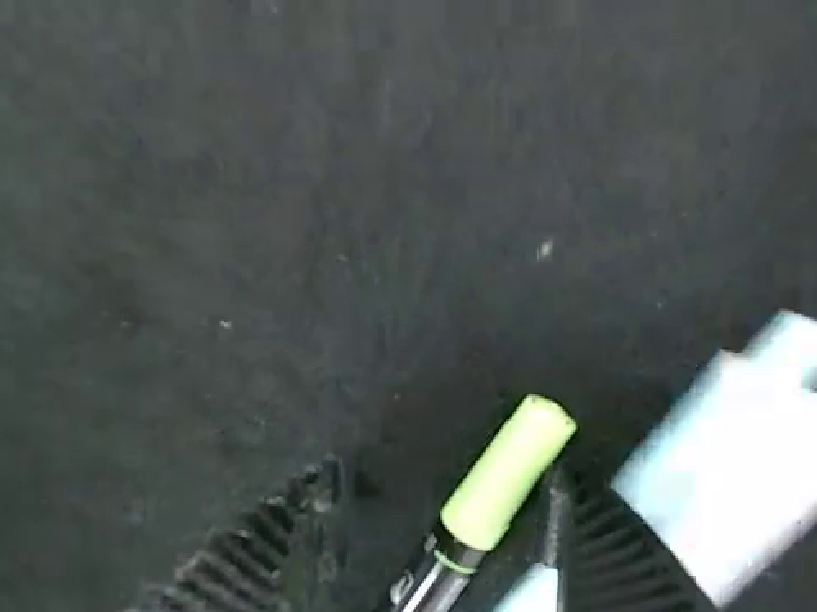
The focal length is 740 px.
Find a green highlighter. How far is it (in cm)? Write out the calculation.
Position in the image: (478, 511)
Edges: (399, 578), (448, 611)
Apparent size = √((448 - 399)² + (611 - 578)²) = 59 px
Real size ≈ 1.0 cm
Depth = focal length × real size / apparent size = 740 × 1.0 / 59 = 12.5 cm
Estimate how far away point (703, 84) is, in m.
0.105
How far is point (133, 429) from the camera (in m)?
0.128
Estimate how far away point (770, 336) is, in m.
0.118
